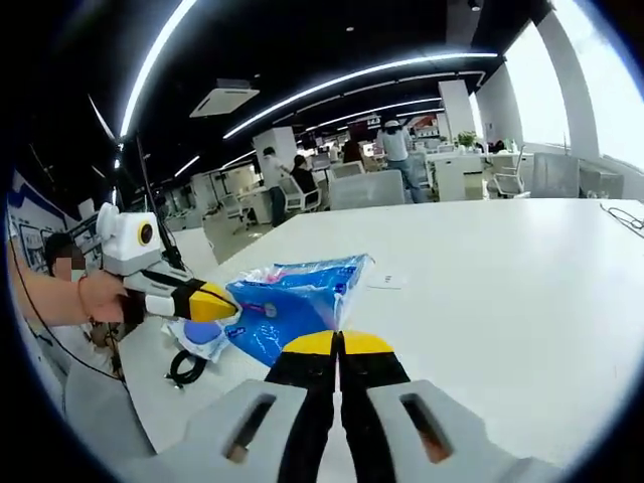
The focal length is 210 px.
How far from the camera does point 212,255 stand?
2093mm

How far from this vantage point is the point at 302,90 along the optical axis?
3.615 meters

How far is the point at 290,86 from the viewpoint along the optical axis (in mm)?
3445

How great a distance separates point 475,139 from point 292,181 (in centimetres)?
308.8

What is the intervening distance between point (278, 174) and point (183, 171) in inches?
132.20

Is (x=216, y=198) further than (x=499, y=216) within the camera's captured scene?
Yes

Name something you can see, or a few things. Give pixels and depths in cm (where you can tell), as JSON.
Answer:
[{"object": "black cord", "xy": [181, 367]}, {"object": "white card", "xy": [385, 282], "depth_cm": 47.1}]

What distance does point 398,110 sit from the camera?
16.919ft

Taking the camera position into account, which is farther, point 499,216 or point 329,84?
point 329,84

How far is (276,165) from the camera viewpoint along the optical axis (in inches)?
139.45

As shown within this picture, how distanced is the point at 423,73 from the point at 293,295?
5801mm

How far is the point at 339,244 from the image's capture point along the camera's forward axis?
2.423ft

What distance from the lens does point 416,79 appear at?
13.355 feet

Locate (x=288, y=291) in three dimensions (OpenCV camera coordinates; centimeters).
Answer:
(-3.4, 4.3, 15.7)

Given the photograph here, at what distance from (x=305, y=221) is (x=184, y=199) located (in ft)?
17.768

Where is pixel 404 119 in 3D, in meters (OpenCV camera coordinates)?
(2.042, -3.326, 5.209)

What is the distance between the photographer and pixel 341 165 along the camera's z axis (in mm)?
2599

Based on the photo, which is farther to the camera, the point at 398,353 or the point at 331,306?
the point at 398,353
